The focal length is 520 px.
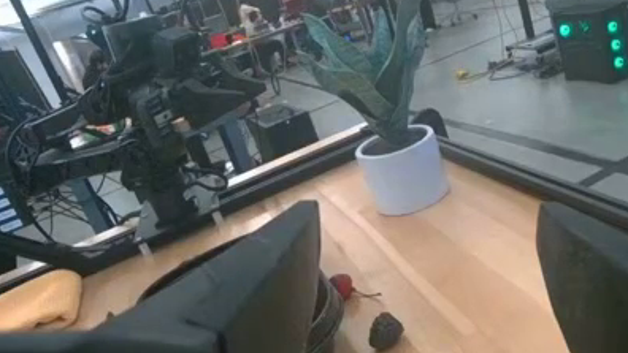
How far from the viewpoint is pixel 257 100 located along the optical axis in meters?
0.658

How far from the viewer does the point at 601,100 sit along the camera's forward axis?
9.421 feet

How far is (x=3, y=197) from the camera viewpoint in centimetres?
187.2

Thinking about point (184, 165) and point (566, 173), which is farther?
point (566, 173)

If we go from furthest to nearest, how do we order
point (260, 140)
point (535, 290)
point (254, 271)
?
point (260, 140)
point (535, 290)
point (254, 271)

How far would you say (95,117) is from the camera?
2.155 feet

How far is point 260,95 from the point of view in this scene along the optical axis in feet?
2.313

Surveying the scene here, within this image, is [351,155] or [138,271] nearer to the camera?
[138,271]

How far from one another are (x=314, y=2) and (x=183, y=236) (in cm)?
439.0

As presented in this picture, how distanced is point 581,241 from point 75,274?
2.476ft

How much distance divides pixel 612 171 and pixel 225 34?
368.3 centimetres

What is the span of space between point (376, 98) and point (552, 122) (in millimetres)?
2677

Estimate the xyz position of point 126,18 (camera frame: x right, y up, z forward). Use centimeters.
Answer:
(-22.8, 19.6, 65.7)

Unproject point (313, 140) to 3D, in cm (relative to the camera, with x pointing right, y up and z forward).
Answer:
(0.5, 19.0, 265.8)

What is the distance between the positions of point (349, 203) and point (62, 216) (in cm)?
161.0

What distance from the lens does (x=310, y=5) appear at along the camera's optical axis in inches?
189.63

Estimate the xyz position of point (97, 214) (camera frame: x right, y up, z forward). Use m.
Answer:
(-0.763, -0.132, 1.971)

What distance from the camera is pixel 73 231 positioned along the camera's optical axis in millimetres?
1998

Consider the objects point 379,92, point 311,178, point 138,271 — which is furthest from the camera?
point 311,178

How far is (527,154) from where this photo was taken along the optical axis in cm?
256.6

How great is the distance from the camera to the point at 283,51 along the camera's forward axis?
4953 millimetres

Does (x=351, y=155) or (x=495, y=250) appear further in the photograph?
(x=351, y=155)

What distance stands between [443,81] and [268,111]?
2.280 metres
